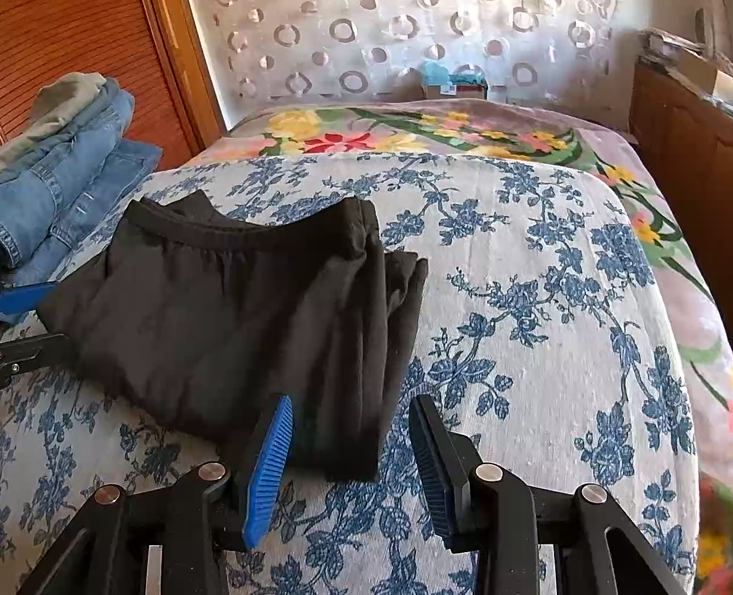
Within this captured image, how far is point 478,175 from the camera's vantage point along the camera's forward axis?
283mm

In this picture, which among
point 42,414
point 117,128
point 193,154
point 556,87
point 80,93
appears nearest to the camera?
point 42,414

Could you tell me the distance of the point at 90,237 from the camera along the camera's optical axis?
0.312 meters

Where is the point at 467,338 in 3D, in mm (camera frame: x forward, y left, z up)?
(172, -48, -19)

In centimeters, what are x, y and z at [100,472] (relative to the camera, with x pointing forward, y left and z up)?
(14.1, 14.0, -9.1)

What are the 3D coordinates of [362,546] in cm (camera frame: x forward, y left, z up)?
(11.3, 0.0, -9.1)

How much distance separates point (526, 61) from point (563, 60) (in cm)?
19.7

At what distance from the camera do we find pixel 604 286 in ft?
0.608

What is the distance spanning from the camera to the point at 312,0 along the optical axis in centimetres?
144.7

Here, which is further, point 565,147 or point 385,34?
point 385,34

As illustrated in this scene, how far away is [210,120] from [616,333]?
237.1cm

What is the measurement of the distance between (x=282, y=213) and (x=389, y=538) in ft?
0.755

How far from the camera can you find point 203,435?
0.147 metres

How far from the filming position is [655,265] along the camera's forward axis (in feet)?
1.805

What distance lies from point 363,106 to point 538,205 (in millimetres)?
1133

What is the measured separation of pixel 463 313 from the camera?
0.600 feet

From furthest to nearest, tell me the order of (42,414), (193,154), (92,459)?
(193,154) → (42,414) → (92,459)

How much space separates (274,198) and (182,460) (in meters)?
0.215

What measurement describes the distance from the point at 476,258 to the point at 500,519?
0.564 ft

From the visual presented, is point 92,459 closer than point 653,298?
Yes

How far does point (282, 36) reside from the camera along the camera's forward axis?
5.362ft

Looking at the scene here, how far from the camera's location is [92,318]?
16.2 cm

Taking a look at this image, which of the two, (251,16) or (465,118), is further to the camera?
(251,16)
